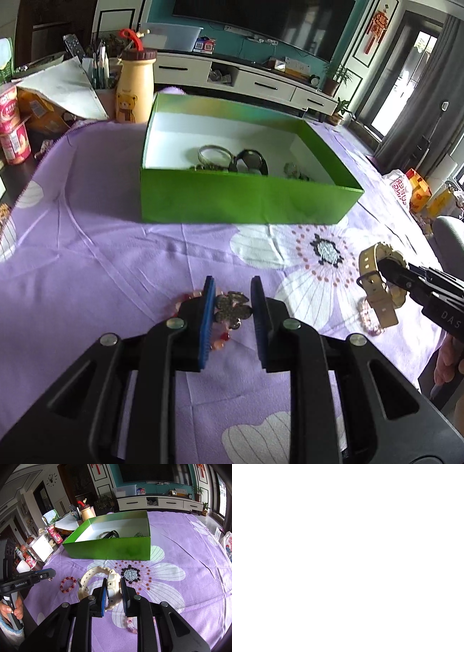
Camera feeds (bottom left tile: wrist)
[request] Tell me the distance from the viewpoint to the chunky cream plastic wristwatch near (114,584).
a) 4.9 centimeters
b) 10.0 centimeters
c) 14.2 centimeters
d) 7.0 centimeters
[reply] b) 10.0 centimeters
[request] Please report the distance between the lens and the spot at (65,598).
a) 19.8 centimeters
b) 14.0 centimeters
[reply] a) 19.8 centimeters
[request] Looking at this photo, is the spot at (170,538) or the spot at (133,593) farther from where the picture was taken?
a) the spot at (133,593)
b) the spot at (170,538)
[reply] b) the spot at (170,538)
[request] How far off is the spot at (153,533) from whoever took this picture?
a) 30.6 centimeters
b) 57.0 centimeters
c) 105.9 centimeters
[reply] a) 30.6 centimeters
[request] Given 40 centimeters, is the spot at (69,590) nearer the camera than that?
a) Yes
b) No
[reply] a) Yes
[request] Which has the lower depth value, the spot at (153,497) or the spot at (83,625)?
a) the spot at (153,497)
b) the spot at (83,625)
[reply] b) the spot at (83,625)
